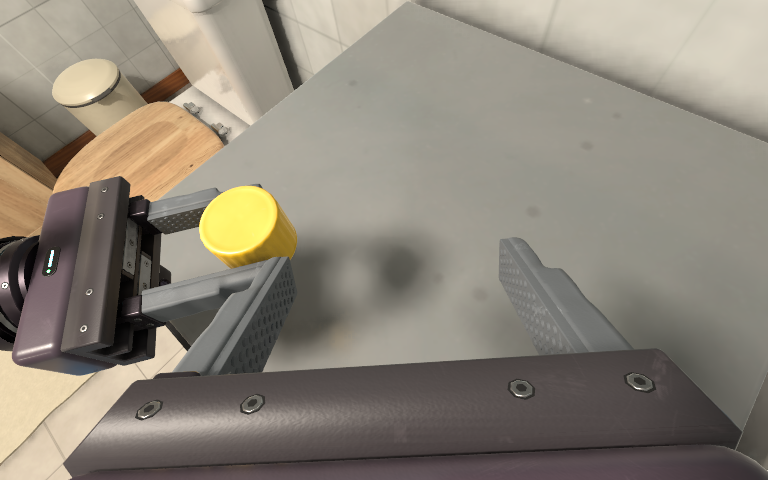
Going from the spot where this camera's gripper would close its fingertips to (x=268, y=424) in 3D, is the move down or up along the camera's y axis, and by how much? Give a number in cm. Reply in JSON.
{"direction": "down", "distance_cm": 2.1}

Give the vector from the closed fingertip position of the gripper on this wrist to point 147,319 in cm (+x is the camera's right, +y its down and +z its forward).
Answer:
(-14.2, 3.4, 4.7)

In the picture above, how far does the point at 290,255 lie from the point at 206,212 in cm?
5.6

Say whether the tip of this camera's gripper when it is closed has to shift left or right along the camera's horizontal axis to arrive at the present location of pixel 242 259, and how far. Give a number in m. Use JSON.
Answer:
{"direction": "left", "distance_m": 0.087}

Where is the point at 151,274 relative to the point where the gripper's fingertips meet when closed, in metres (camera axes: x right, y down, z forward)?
(-0.160, 0.011, 0.079)

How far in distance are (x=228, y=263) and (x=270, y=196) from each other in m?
0.047

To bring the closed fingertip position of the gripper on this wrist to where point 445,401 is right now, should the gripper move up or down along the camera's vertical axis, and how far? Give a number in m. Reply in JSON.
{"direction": "down", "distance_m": 0.017}

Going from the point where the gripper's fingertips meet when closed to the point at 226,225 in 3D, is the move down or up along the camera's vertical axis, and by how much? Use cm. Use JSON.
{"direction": "up", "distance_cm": 2.1}

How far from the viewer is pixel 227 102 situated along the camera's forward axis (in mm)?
1074

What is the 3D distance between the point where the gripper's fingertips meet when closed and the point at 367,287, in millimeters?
211

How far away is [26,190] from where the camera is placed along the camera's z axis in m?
1.238

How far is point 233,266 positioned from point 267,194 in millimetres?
48

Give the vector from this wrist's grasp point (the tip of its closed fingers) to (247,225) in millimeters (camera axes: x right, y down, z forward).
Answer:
(-85, -21, 49)

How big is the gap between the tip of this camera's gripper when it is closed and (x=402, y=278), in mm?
210

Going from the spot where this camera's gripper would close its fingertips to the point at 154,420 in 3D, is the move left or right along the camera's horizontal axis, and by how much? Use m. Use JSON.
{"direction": "left", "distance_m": 0.048}

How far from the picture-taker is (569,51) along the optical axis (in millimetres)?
495

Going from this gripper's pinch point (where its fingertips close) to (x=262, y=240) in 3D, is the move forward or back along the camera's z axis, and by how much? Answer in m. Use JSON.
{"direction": "forward", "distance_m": 0.043}

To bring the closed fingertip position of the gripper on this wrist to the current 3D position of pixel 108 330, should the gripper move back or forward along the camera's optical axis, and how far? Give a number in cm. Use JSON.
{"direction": "forward", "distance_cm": 2.9}

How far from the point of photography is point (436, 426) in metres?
0.061

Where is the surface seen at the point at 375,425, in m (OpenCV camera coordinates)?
(-0.001, 0.032, 0.062)
